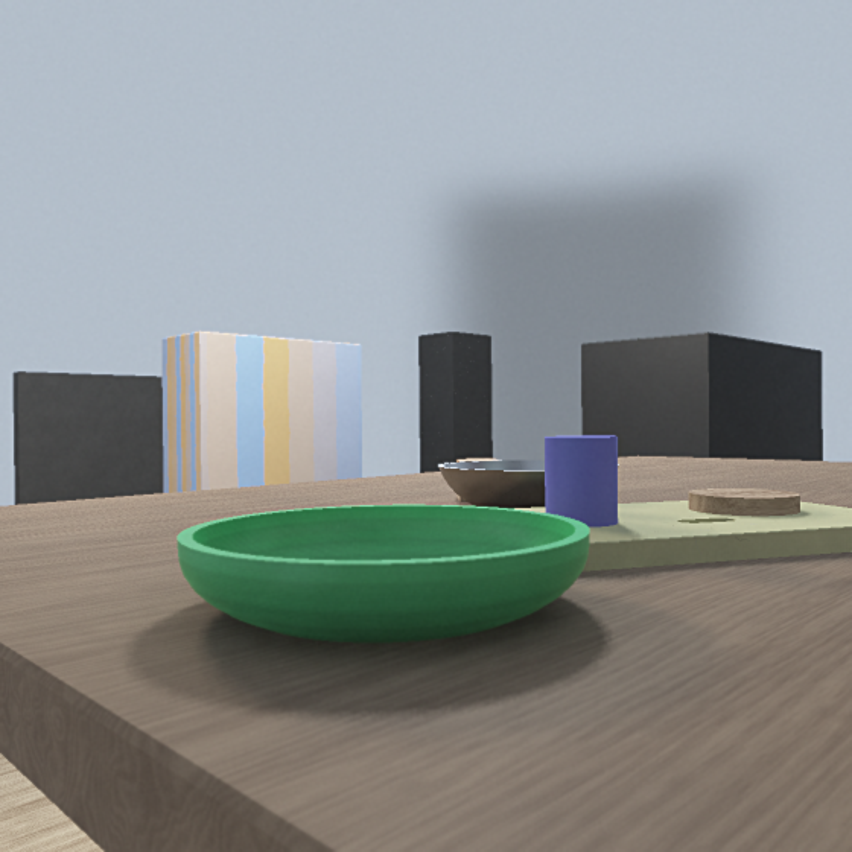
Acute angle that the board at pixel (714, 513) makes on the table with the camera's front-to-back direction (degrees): 74
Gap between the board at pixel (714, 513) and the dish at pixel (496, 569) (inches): 0.3
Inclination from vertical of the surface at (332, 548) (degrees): 43
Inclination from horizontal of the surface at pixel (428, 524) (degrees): 77
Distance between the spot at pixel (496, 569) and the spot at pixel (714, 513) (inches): 9.0
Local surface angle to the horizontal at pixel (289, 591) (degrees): 77
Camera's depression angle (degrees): 0
